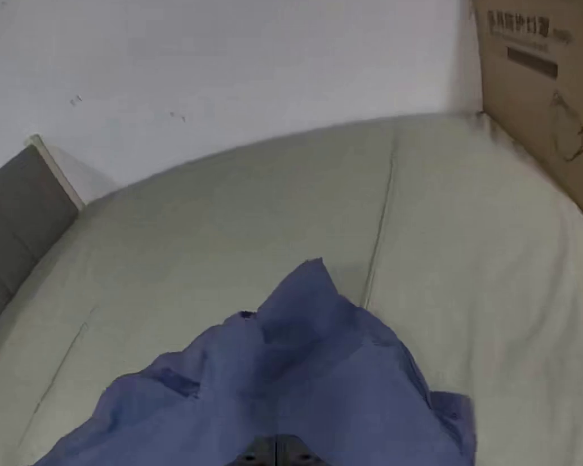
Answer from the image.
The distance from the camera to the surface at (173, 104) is 94.9 cm.
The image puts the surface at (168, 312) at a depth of 46.2 cm.
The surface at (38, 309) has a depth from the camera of 62.3 cm.
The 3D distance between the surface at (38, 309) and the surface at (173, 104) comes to 72.1 cm.
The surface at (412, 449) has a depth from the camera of 19.8 cm.
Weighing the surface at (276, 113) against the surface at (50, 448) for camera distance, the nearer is the surface at (50, 448).
